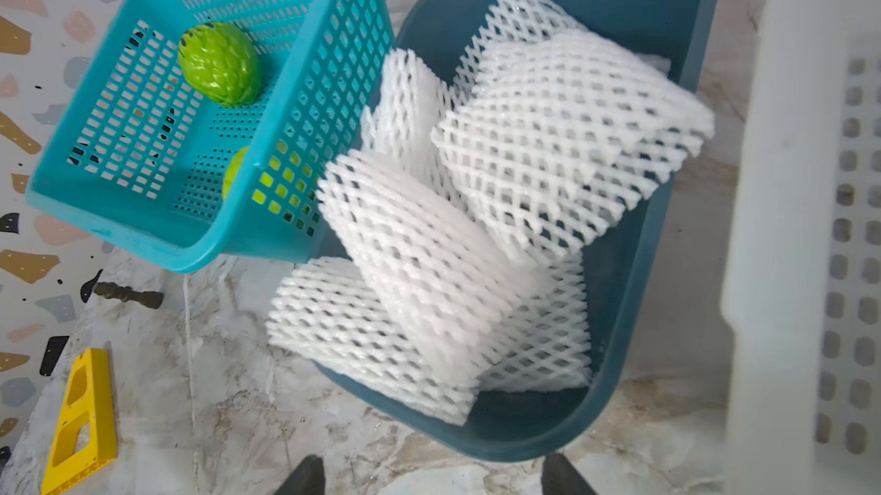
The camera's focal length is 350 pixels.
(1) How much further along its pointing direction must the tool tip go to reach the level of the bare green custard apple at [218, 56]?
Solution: 33.0cm
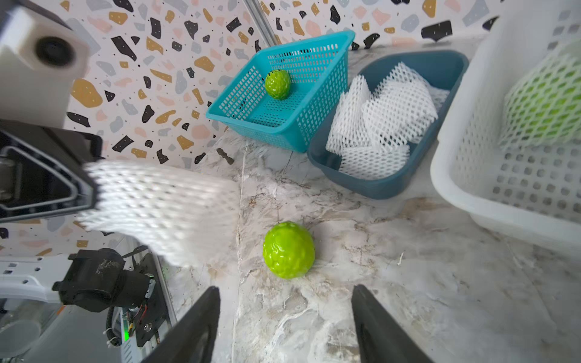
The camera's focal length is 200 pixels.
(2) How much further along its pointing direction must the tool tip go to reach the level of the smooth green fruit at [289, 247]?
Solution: 13.8cm
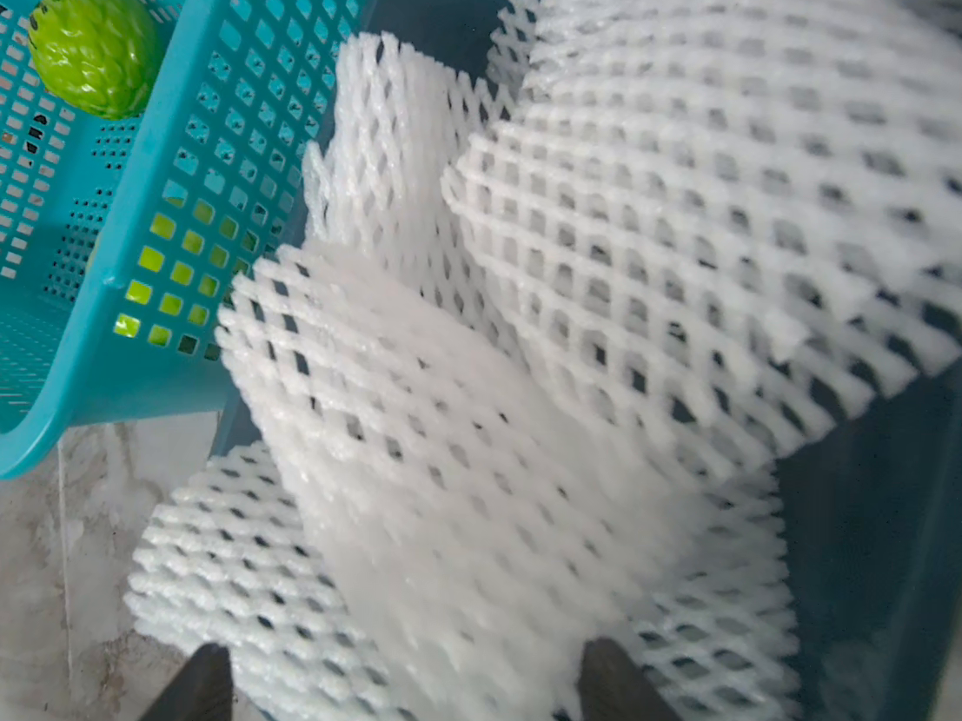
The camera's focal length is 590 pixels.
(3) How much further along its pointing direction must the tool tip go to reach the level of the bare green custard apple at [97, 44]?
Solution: 30.9cm
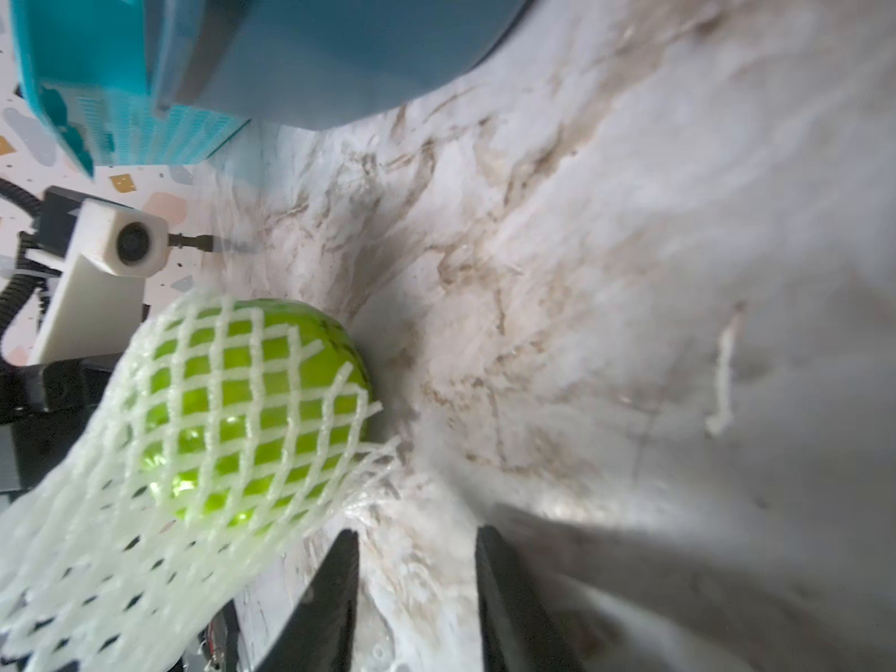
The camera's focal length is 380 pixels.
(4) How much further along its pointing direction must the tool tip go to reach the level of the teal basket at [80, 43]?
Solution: 12.9cm
